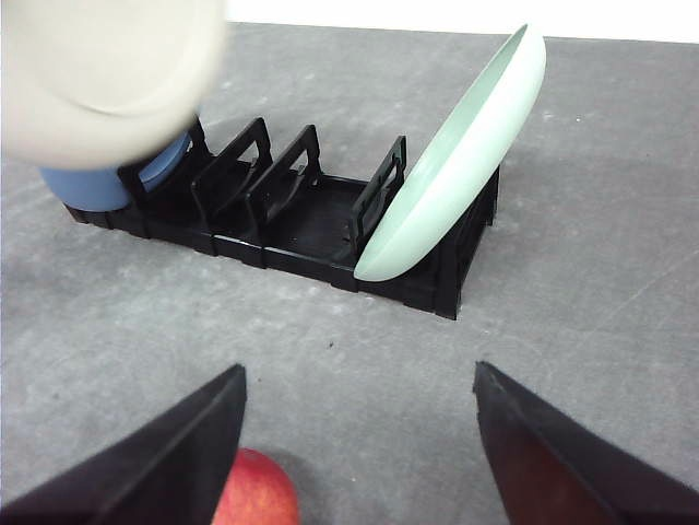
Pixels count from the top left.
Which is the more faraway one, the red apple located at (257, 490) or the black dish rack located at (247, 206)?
black dish rack
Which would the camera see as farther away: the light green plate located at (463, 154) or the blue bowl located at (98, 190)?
blue bowl
